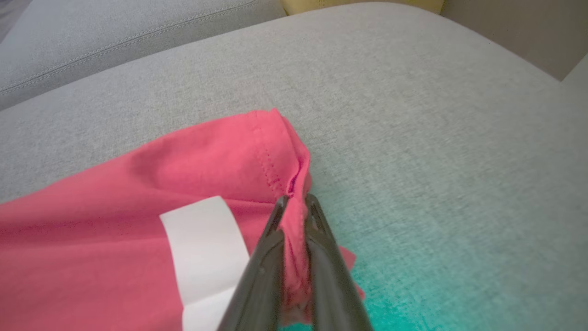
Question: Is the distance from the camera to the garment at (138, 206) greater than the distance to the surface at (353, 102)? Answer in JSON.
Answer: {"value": false}

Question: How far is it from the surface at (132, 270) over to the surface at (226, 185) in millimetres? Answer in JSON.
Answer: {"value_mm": 51}

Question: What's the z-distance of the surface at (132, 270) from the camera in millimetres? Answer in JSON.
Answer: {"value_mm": 91}

